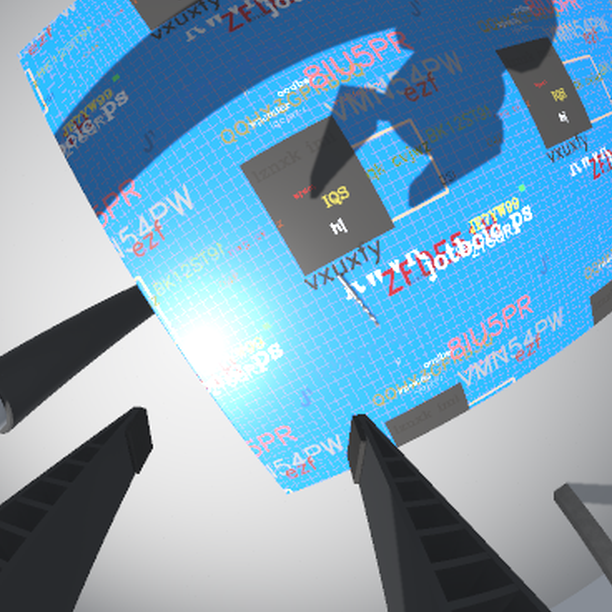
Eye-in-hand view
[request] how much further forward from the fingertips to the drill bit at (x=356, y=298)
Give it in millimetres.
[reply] 184 mm
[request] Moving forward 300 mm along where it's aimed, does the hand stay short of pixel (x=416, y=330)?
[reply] No
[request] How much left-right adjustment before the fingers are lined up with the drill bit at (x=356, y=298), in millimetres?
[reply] 74 mm right
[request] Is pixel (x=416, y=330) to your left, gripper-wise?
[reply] No
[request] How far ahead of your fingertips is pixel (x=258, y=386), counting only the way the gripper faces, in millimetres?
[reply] 194 mm
